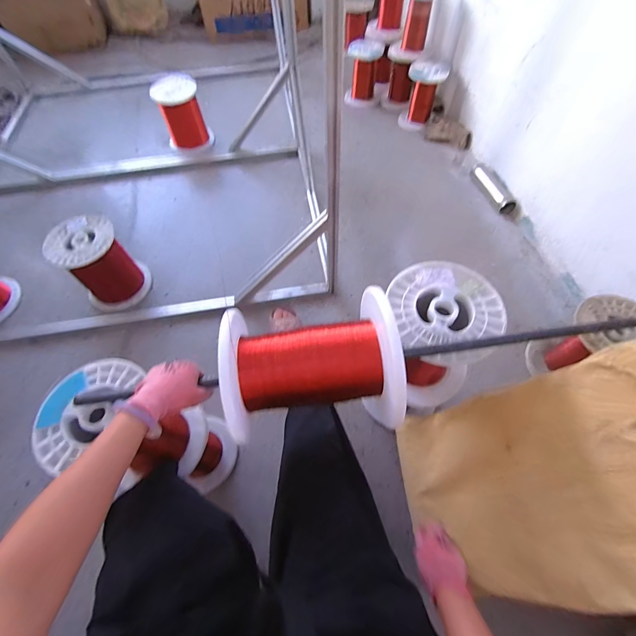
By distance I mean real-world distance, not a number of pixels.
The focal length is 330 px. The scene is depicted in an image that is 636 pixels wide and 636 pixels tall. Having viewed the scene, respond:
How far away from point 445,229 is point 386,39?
1048 mm

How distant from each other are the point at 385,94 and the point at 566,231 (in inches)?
46.32

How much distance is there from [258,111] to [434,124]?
2.631ft

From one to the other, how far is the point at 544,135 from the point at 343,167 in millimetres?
732

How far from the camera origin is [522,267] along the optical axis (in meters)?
1.151

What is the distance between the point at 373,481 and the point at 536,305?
75.7 centimetres

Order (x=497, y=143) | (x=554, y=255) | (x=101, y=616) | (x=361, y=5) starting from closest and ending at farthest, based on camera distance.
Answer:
1. (x=101, y=616)
2. (x=554, y=255)
3. (x=497, y=143)
4. (x=361, y=5)

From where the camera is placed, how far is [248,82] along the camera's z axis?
1.892 metres

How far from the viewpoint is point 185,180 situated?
1.447 metres

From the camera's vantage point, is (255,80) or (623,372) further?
(255,80)

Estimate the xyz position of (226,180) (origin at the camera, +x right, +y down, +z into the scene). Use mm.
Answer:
(-397, -602, 1444)

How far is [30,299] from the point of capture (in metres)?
1.170

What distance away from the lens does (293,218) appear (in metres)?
1.344

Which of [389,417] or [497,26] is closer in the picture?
[389,417]

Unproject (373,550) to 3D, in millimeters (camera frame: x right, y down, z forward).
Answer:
(73, 307, 437)

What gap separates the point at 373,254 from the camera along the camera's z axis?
1229 millimetres

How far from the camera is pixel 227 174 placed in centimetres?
145.7

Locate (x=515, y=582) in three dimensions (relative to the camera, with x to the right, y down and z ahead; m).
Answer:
(0.310, 0.416, 0.521)

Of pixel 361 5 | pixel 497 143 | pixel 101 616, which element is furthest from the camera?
pixel 361 5

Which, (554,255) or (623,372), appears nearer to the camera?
(623,372)

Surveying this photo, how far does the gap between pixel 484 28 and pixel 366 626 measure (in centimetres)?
180.3

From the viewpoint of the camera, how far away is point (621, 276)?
0.896 m

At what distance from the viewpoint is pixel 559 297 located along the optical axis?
1.059 m
